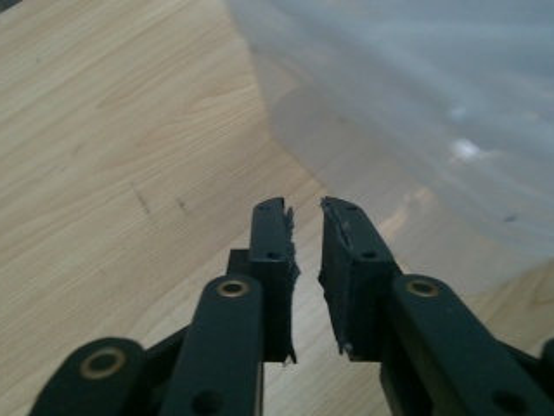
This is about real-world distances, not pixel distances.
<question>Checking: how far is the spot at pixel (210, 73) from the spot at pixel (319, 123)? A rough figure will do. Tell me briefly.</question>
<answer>The distance is about 125 millimeters.</answer>
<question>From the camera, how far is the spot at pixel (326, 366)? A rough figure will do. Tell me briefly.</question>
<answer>I'd say 191 millimeters.</answer>
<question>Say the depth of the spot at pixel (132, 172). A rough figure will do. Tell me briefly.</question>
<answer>Somewhere near 257 millimeters.</answer>
